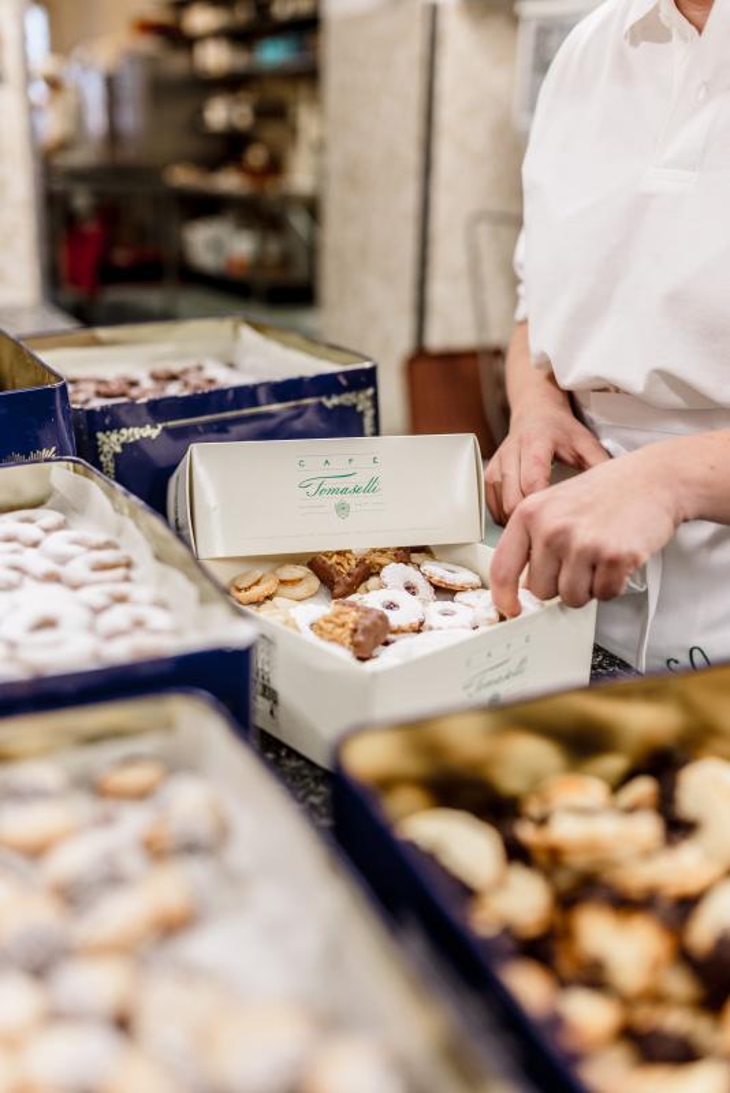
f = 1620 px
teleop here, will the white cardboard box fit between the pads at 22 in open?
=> yes
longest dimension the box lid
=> approx. 8.7 in
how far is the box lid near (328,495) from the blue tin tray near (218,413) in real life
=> approx. 7.8 in
